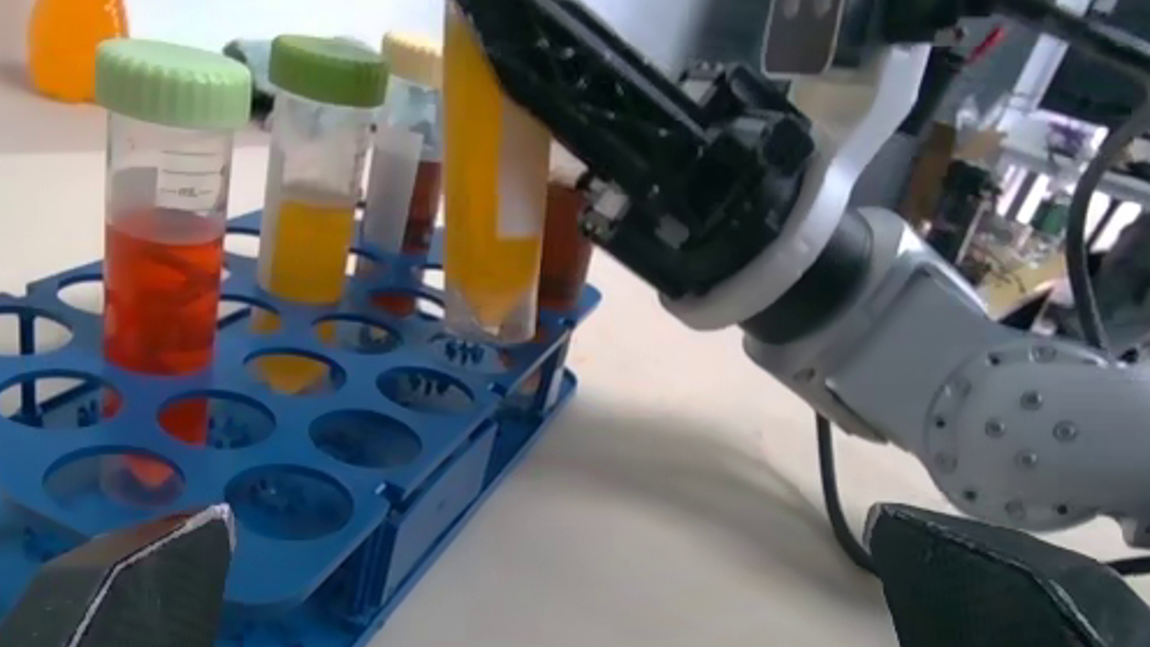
- Is the green cap at pixel (154, 82) lost if only the right half of the frame is kept? Format: JSON
- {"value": "yes"}
- To push the green cap at pixel (154, 82) off the nearer of the photo's left and right edges, which side of it do I poke, left or right? Format: JSON
- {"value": "right"}
